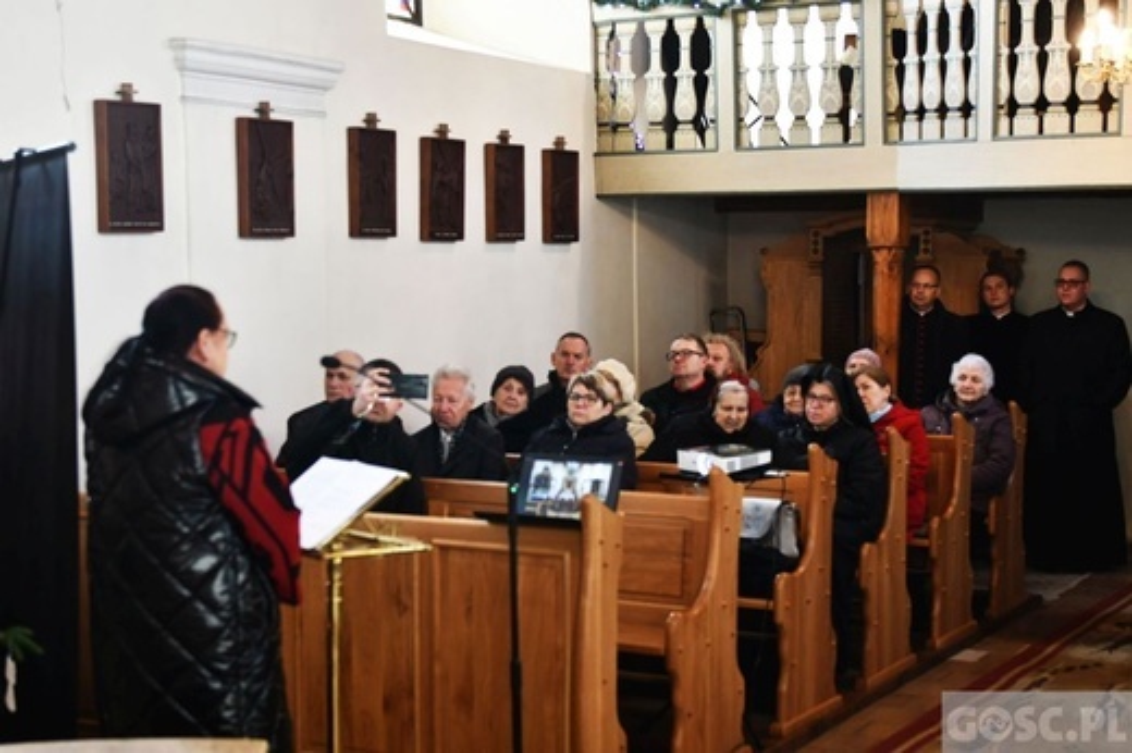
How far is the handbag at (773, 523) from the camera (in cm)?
706.6
